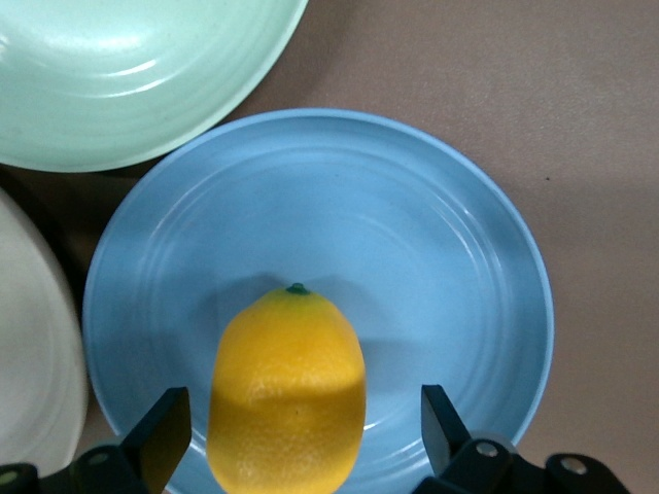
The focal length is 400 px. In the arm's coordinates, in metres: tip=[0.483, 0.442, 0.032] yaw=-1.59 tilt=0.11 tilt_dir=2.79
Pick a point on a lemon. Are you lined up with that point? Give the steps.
Lemon: at (286, 414)
Where the gripper would land: (305, 393)
Gap right in the image ≈ -0.002 m
Gap up in the image ≈ 0.015 m, after correcting for the viewing angle (in raw pixels, the point is below the landing spot)
Image right, in the arm's axes = (cos(yaw), sin(yaw)) = (cos(-1.59), sin(-1.59)) = (-0.019, -1.000)
Image up, in the arm's axes = (-sin(yaw), cos(yaw)) = (1.000, -0.019)
Move = gap right × image right + gap up × image up = -0.002 × (-0.019, -1.000) + 0.015 × (1.000, -0.019) = (0.015, 0.002) m
Target = tip + move = (0.483, 0.442) + (0.015, 0.002) = (0.498, 0.444) m
Length of the move = √(0.015² + 0.002²) = 0.015 m
Lined up (within 0.02 m)? 0.015 < 0.02, so yes
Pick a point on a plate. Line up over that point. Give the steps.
Plate: at (351, 205)
Where the gripper would land: (305, 393)
Gap right in the image ≈ 0.020 m
Gap up in the image ≈ 0.074 m
Image right, in the arm's axes = (cos(yaw), sin(yaw)) = (cos(-1.59), sin(-1.59)) = (-0.019, -1.000)
Image up, in the arm's axes = (-sin(yaw), cos(yaw)) = (1.000, -0.019)
Move = gap right × image right + gap up × image up = 0.020 × (-0.019, -1.000) + 0.074 × (1.000, -0.019) = (0.074, -0.021) m
Target = tip + move = (0.483, 0.442) + (0.074, -0.021) = (0.557, 0.421) m
Length of the move = √(0.074² + (-0.021)²) = 0.077 m
Lined up before moving (within 0.02 m)? 0.077 ≥ 0.02, so no
